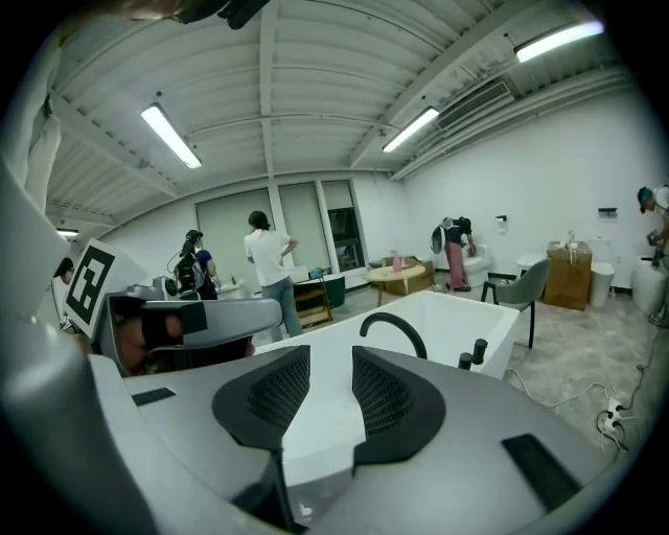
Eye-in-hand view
Straight-line distance, point (462,282) to point (399,282)? Answer in meters. Answer: 1.00
Which lies at the greater depth: point (462,282) or point (310,396)? Answer: point (462,282)
More than 1.1 meters between the camera and point (409,144)? Answer: Yes
Find the distance between point (399,282) and the camera. Answer in meters. Answer: 2.51
Assess if point (191,213) is at a larger distance from the camera than point (253,312). Answer: Yes
Find the distance between point (222,232) and the camera. Answer in meters. Answer: 2.57
Find the real distance, not the image one, between point (409,144) and point (222,232). Answer in meters. Answer: 4.03
